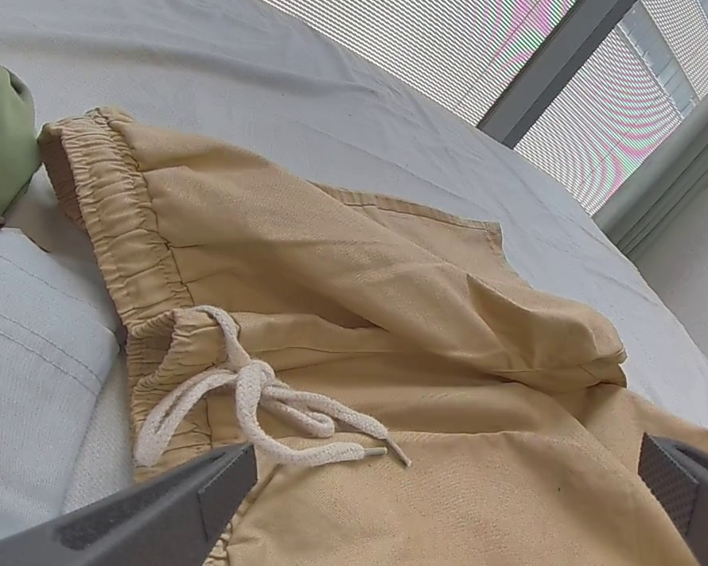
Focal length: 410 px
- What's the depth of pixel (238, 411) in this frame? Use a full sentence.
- The camera is separated from pixel (238, 411) by 14.5 cm.
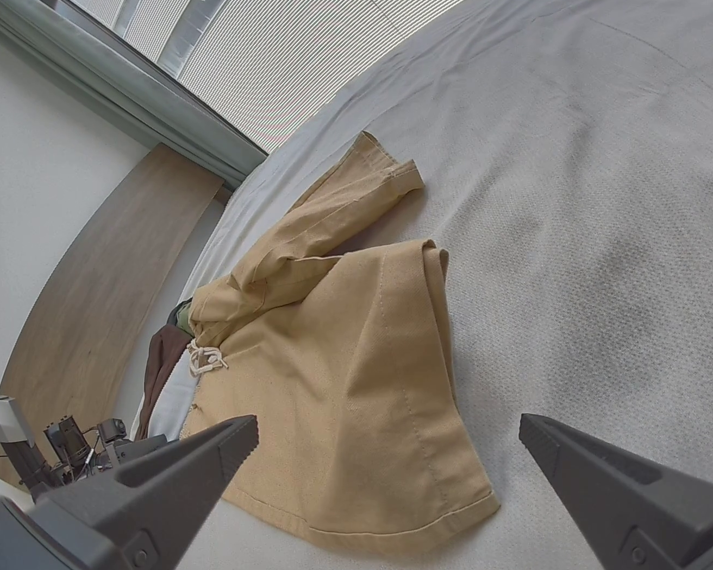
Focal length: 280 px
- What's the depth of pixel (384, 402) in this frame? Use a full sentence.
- The camera is separated from pixel (384, 402) by 11.3 cm.
